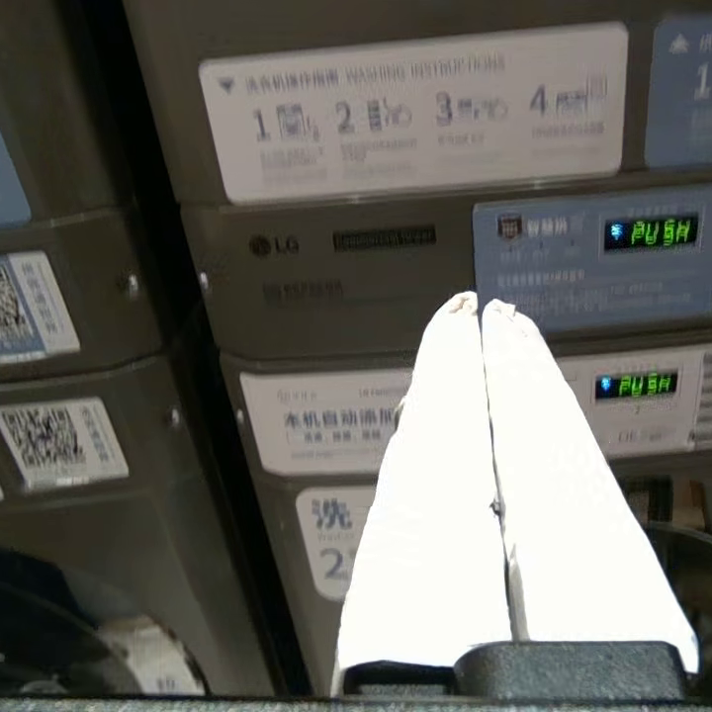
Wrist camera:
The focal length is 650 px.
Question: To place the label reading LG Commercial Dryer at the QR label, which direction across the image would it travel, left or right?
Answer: left

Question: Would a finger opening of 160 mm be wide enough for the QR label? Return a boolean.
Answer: true

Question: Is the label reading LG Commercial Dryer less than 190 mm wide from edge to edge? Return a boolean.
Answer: true

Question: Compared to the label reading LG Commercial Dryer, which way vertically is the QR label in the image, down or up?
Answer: down

